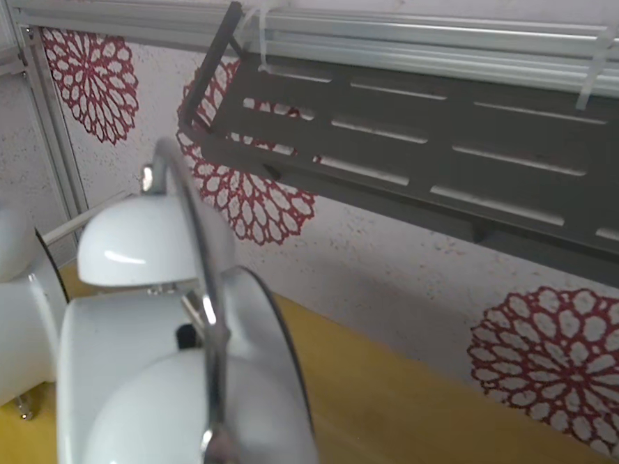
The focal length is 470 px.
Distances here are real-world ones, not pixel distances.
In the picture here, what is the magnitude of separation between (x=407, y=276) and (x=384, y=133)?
0.18 meters

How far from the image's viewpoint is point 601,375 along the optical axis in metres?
0.45

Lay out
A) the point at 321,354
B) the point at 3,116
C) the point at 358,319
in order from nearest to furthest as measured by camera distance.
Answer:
the point at 321,354, the point at 358,319, the point at 3,116

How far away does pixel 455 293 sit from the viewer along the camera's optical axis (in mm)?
489

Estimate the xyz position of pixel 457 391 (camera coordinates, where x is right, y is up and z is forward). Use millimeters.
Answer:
(62, -67, 220)

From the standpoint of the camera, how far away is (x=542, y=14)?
0.36 m

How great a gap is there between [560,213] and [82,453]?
11.90 inches

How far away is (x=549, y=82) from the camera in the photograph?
338mm

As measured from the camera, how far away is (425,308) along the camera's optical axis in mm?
515

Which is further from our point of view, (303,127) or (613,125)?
(303,127)

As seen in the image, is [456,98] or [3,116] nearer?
[456,98]

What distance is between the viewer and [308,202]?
53.5 cm

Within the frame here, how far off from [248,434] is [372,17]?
1.216 feet

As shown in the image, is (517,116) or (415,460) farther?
(517,116)

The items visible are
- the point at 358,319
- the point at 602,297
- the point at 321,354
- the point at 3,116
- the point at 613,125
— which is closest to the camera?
the point at 321,354

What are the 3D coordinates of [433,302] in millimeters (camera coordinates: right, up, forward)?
(117, -69, 506)

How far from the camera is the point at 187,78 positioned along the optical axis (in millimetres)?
543

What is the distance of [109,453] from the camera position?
0.06 metres

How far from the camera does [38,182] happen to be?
737 mm

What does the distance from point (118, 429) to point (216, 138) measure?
0.35m

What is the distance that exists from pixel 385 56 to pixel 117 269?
1.073ft

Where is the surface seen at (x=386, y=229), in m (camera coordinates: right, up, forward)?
(0.070, -0.001, 0.498)

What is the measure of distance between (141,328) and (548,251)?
27.5 cm
